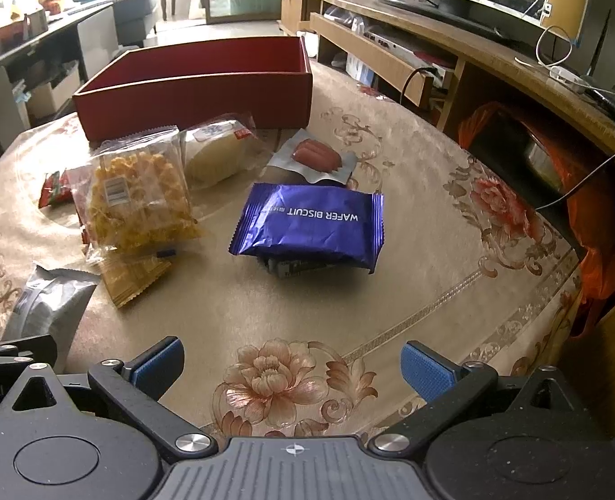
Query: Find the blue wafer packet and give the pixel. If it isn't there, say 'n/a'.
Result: (314, 227)
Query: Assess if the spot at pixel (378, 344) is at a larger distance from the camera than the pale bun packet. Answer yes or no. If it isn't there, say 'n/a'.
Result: no
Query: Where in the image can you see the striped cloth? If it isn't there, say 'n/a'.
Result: n/a
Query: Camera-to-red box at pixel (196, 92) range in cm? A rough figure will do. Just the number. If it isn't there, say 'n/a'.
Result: 29
